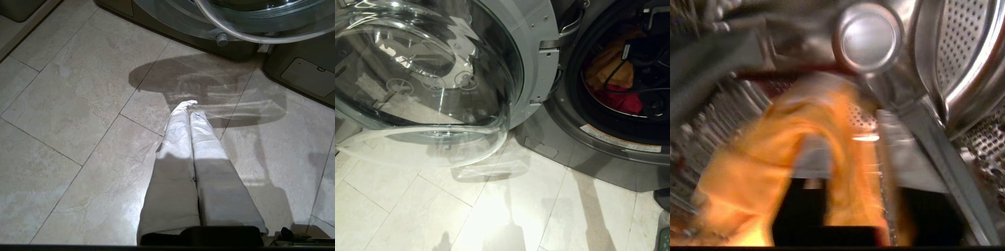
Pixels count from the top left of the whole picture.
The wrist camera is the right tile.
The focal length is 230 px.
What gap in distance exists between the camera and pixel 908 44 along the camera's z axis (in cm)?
47.5

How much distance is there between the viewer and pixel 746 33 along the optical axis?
1.421 ft

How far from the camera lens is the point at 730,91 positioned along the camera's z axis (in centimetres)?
46.8

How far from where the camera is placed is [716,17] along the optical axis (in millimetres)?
406

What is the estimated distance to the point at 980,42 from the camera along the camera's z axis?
1.416 feet

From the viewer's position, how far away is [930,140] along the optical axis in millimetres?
471

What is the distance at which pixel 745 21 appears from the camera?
42.5 centimetres

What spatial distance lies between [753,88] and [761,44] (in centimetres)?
9.1

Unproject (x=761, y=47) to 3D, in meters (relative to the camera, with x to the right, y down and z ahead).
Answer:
(-0.152, -0.157, 0.448)

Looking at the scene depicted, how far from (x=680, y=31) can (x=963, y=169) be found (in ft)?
1.919

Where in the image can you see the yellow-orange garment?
(756, 167)

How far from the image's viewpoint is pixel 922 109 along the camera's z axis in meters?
0.514

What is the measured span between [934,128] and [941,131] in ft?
0.058

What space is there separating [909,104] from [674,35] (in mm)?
491

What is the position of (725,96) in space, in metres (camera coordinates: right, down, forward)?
(-0.234, -0.061, 0.465)
